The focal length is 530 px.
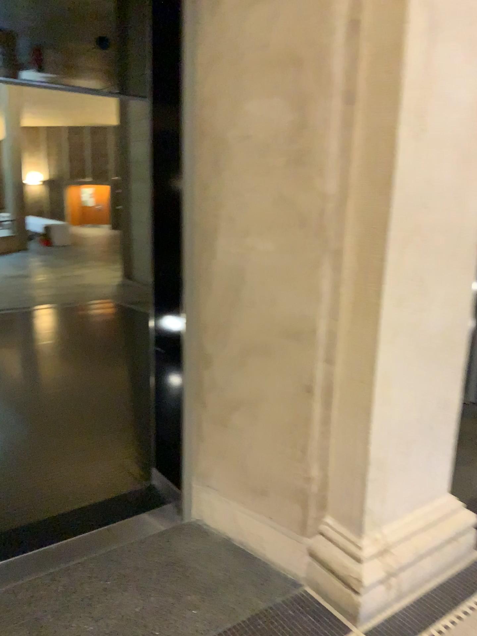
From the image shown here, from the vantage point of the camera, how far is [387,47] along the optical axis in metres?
1.61

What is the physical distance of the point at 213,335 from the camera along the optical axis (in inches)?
85.5

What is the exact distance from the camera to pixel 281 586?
80.6 inches

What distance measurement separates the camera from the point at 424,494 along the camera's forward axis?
2127mm

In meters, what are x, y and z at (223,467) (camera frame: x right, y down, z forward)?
(-0.06, 0.67, 2.26)

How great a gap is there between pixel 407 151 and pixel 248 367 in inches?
38.1

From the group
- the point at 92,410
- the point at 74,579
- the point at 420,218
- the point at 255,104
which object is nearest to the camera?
the point at 420,218

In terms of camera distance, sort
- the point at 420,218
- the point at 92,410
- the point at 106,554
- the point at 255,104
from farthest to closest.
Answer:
the point at 92,410
the point at 106,554
the point at 255,104
the point at 420,218

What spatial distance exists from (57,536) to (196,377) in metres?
0.91

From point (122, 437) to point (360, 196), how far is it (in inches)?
88.5

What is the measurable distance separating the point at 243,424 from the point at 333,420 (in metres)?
0.39

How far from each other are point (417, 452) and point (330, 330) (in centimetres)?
62

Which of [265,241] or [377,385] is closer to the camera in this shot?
[377,385]

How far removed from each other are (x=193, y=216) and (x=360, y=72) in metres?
0.81

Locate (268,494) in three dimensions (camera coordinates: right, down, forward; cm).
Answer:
(12, 73, 212)

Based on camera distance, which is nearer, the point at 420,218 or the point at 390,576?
the point at 420,218

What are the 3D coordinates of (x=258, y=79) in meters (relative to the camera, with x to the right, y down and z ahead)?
(0.07, -0.81, 1.85)

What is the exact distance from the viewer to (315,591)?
78.3 inches

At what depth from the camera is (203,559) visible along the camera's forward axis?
2172mm

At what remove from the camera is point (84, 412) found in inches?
145

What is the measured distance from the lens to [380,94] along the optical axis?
1642mm

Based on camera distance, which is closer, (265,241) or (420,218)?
(420,218)

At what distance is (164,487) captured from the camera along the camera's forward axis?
8.67 feet
